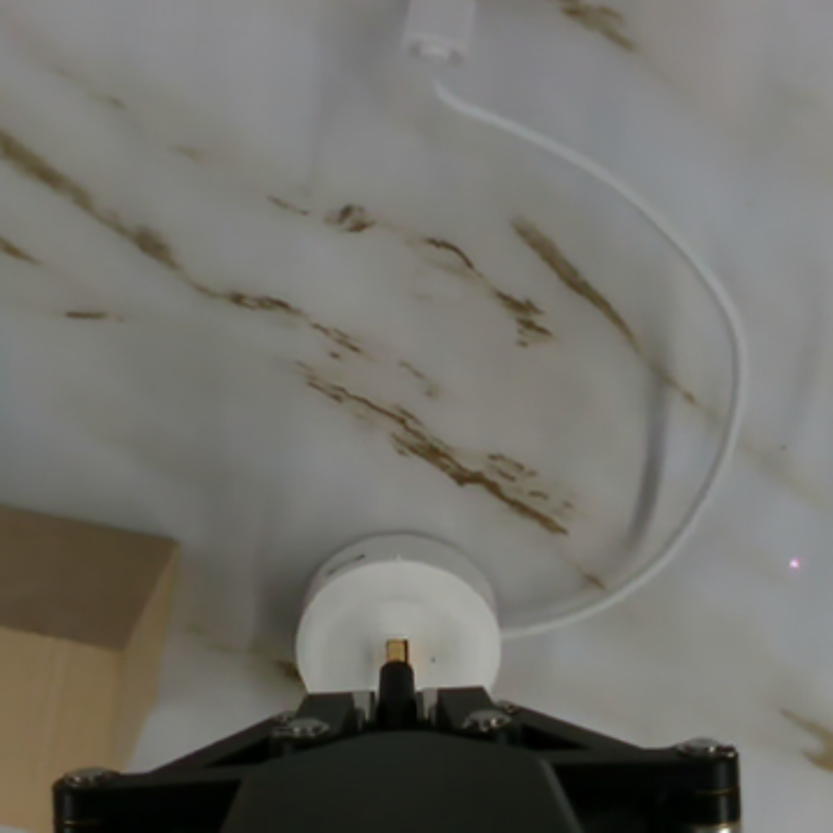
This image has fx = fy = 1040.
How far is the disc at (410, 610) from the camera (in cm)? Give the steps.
Physical span ≈ 5.5 cm
Endpoints: (301, 613), (493, 609)
Span in pixels = √((493 - 301)² + (613 - 609)²) = 192 px
Distance = focal length · physical span / span in pixels = 1040 · 5.5 / 192 = 29.8 cm
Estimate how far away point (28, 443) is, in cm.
30.0
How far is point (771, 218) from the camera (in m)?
0.274
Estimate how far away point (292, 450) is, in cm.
29.9
